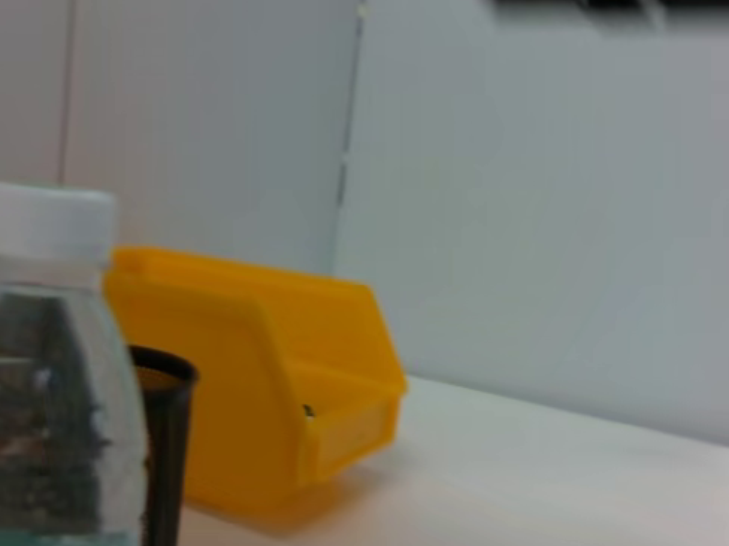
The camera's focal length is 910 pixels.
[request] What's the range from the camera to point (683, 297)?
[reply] 82.4 cm.
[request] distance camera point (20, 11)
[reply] 52.3 cm.
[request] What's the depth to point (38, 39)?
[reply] 53.8 cm.
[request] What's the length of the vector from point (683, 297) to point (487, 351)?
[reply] 18.3 cm.
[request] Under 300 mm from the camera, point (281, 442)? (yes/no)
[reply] No.
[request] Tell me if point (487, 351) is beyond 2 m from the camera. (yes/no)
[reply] No.
